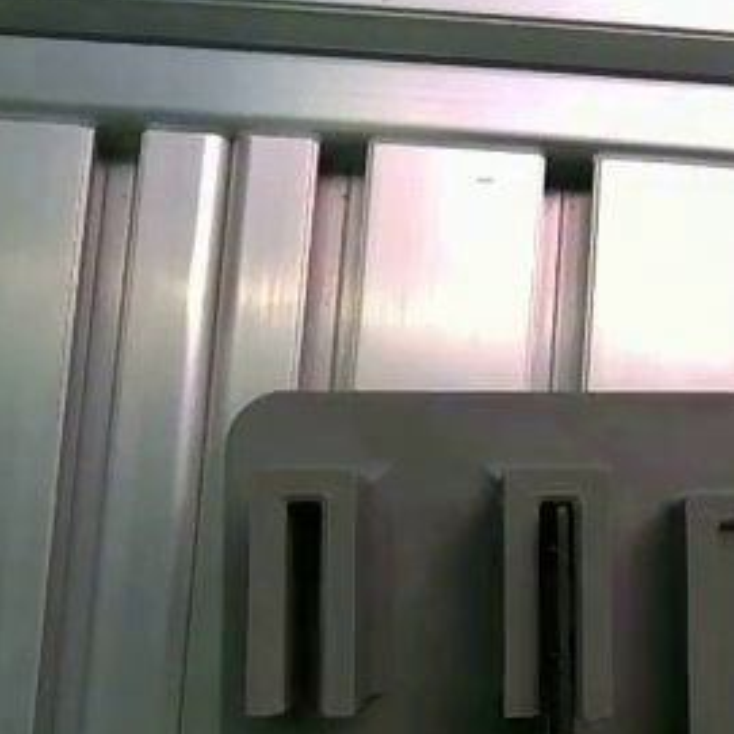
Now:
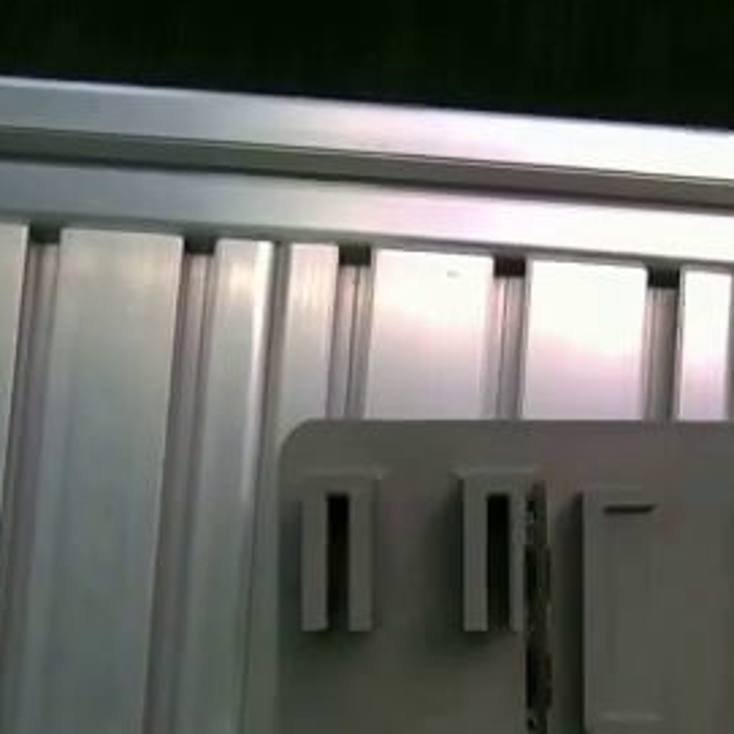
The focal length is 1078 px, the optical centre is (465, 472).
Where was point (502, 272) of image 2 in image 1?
[557, 182]
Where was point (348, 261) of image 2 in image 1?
[335, 167]
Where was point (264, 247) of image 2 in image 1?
[211, 143]
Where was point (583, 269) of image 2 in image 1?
[677, 174]
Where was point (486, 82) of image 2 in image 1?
hidden
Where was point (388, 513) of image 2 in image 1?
[387, 529]
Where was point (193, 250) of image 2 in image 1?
[112, 151]
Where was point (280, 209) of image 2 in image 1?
[238, 90]
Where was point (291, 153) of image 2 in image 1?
[253, 8]
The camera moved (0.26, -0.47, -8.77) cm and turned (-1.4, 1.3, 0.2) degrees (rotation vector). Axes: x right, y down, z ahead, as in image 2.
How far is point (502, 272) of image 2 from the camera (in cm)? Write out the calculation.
Match in image 1: (557, 182)
Lens distortion: small
Corrected for the turn = (557, 182) rotated by (1.4, -1.3, -0.2) degrees = (532, 154)
Shift in y = 154 - 272 = -118 px
Pixels from centre = 154 - 472 = -318 px
Depth = (focal length · move down - pixels from centre · move ahead) / shift = (1078 · (-0.47) - (-318) · (-8.77)) / (-118) = (-506.66 - 2788.86) / (-118) = -3295.52 / (-118) = 27.9 cm
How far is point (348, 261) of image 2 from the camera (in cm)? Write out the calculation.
Match in image 1: (335, 167)
Lens distortion: small
Corrected for the turn = (335, 167) rotated by (1.4, -1.3, -0.2) degrees = (308, 138)
Shift in y = 138 - 261 = -123 px
Pixels from centre = 138 - 472 = -334 px
Depth = (focal length · move down - pixels from centre · move ahead) / shift = (1078 · (-0.47) - (-334) · (-8.77)) / (-123) = (-506.66 - 2929.18) / (-123) = -3435.84 / (-123) = 27.9 cm
